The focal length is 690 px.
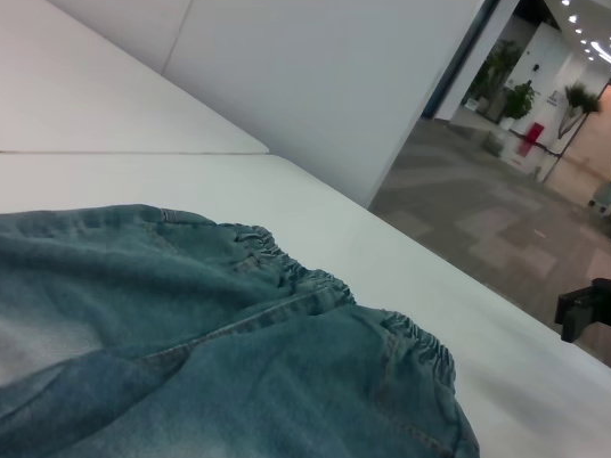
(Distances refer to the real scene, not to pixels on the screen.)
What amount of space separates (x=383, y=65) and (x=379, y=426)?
1.975ft

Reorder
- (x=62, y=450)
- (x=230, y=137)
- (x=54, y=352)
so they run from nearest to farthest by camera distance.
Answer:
1. (x=62, y=450)
2. (x=54, y=352)
3. (x=230, y=137)

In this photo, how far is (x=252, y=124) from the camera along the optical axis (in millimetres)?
1027

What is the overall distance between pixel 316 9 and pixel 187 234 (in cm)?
52.4

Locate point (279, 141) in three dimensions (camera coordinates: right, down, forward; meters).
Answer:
(-0.037, -0.127, 1.011)

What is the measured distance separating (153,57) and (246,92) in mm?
172

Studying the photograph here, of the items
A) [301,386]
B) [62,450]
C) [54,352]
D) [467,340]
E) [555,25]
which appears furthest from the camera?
[555,25]

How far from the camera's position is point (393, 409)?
1.536 ft

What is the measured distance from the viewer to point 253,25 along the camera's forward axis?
1005mm

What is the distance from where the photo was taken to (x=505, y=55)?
5.826 meters

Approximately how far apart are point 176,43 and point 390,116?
357 mm

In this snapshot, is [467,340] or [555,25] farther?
[555,25]

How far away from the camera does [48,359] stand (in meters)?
0.360

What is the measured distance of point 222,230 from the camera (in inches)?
22.66

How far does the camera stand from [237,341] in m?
0.414

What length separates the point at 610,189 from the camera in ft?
18.582

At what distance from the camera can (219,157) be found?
82.4 centimetres

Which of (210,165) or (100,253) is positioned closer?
(100,253)

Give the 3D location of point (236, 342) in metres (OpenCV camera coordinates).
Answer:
(-0.041, 0.068, 0.413)

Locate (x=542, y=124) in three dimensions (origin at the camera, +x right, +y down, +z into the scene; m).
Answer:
(1.975, -0.872, 5.820)

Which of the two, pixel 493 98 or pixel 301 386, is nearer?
pixel 301 386

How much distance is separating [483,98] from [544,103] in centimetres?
49.5

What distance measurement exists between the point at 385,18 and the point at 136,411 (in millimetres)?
726
